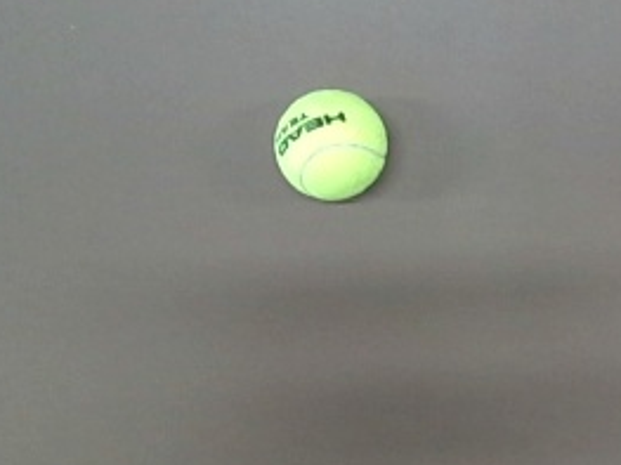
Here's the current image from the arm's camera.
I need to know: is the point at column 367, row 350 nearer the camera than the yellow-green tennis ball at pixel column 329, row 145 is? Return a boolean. false
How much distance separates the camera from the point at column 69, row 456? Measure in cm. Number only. 65.5
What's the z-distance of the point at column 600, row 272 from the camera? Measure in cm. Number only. 57.5
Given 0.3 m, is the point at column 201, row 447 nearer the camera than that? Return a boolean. false
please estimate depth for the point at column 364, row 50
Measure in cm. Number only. 57.5
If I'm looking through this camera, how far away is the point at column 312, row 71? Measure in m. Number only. 0.582
